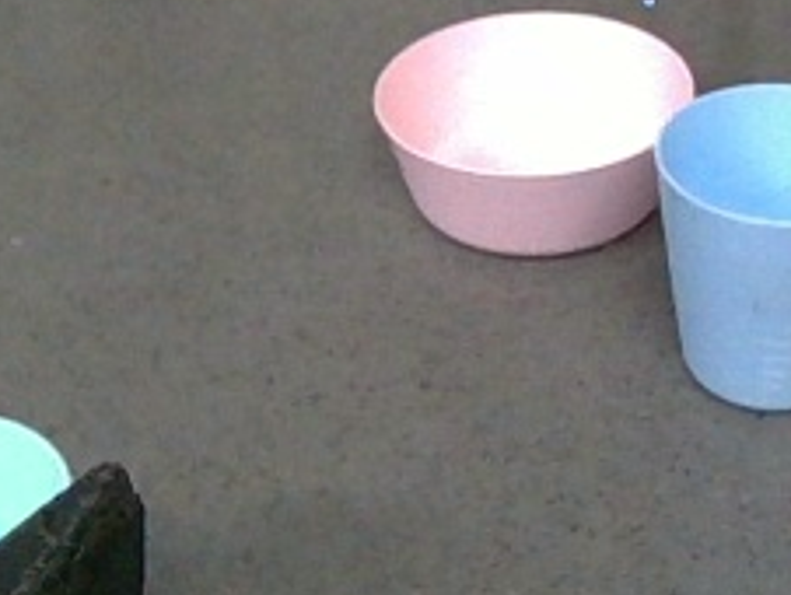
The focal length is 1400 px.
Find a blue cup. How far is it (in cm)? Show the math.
Position in the image: (782, 176)
Edges: (784, 85), (784, 407)
Size in pixels = 407 - 85 = 322 px
Physical size ≈ 10.4 cm
Distance from the camera = focal length · physical size / size in pixels = 1400 · 10.4 / 322 = 45.2 cm
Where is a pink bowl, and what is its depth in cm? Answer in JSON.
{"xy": [523, 117], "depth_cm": 58.1}
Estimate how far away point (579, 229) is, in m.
0.50
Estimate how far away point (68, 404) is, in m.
0.45
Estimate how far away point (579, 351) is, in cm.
46.7
